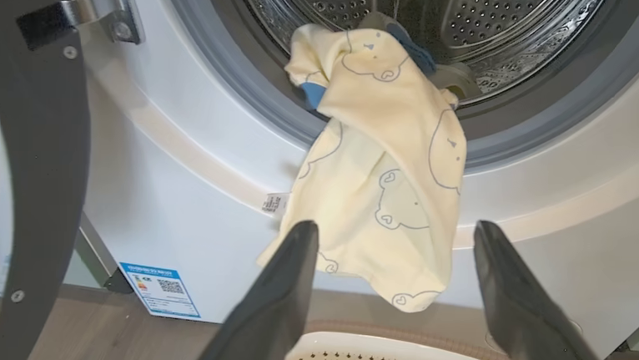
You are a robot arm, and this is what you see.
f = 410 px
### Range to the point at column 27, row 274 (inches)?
About 11.1 inches.

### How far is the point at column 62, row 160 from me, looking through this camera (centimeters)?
Maybe 28.2 centimeters.

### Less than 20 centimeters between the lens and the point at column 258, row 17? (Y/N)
N

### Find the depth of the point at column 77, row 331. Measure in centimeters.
61.5 centimeters, roughly.

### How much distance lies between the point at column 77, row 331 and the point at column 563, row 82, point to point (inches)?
It's about 26.3 inches.

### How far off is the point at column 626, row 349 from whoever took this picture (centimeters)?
Maybe 43.8 centimeters.

